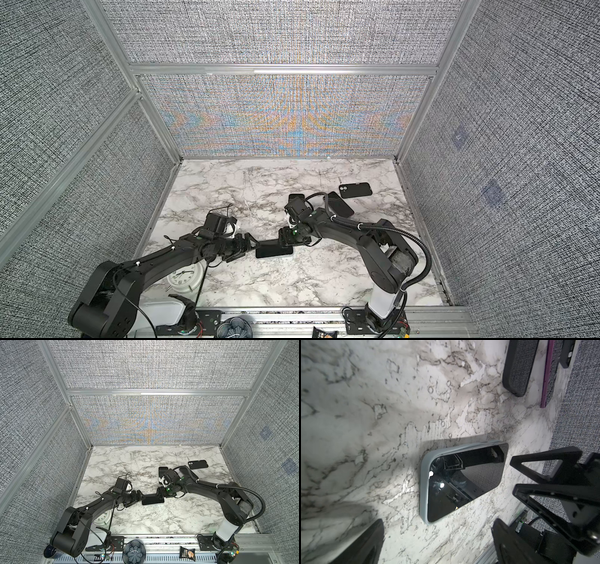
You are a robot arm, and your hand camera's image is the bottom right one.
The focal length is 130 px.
gripper aim correction toward the pale phone case at (423, 476) (m) ... 0.01 to the left; 0.02 up
gripper advance to level with the pale phone case at (423, 476) (m) ... 0.03
